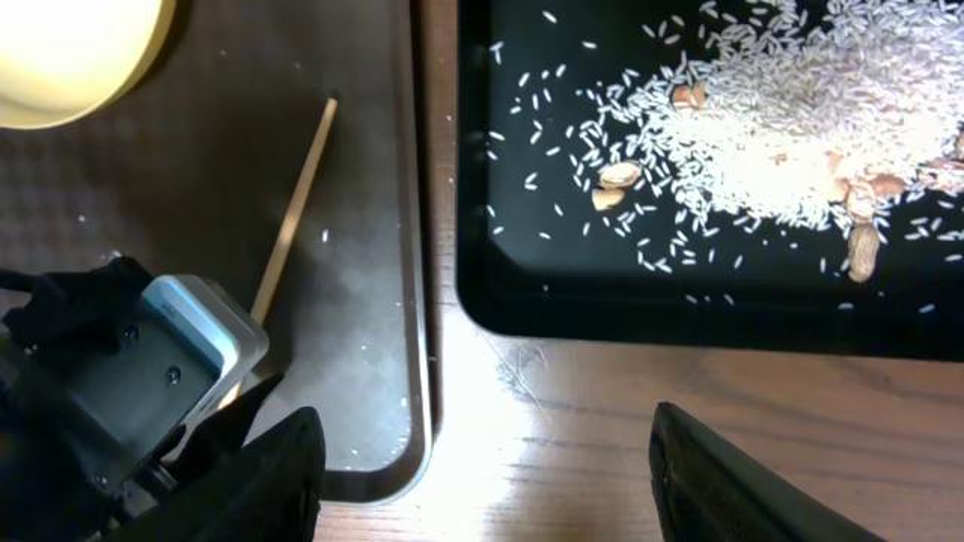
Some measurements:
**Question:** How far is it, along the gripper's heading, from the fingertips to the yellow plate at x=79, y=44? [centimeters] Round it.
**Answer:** Still 21 centimeters.

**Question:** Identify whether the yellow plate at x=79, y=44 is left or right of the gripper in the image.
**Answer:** It's left for the yellow plate at x=79, y=44.

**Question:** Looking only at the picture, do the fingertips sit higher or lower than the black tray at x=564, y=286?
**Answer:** The fingertips are lower in the picture.

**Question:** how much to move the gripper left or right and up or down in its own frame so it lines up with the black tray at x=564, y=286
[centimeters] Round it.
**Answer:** The in-plane displacement from the gripper axis to the black tray at x=564, y=286 amounts to 4 centimeters to the right and 4 centimeters down.

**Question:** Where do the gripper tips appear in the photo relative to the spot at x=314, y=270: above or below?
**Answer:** The gripper tips appear below the spot at x=314, y=270 in the photo.

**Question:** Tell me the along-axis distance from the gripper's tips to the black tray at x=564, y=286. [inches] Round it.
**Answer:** I'd say 6 inches.

